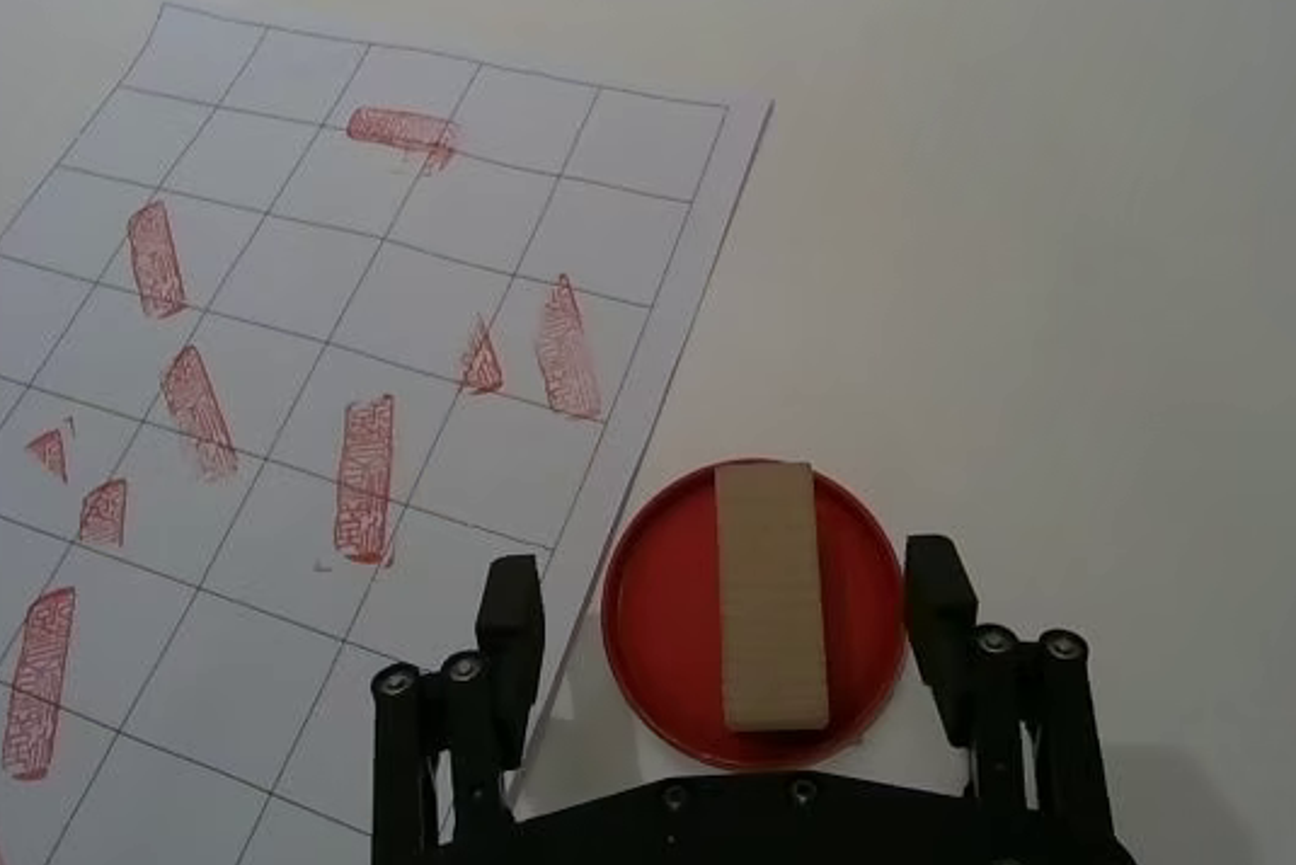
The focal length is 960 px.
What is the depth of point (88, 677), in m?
0.217
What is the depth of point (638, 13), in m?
0.286
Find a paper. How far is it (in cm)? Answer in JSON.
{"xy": [320, 342], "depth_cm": 25.0}
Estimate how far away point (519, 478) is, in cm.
22.8
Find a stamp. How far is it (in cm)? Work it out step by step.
Position in the image: (52, 616)
Edge pixels: (23, 780), (52, 593)
Size in pixels = sqrt((52 - 23)^2 + (780 - 593)^2) = 189 px
Physical size: about 4.1 cm
Depth = focal length * physical size / size in pixels = 960 * 4.1 / 189 = 20.8 cm
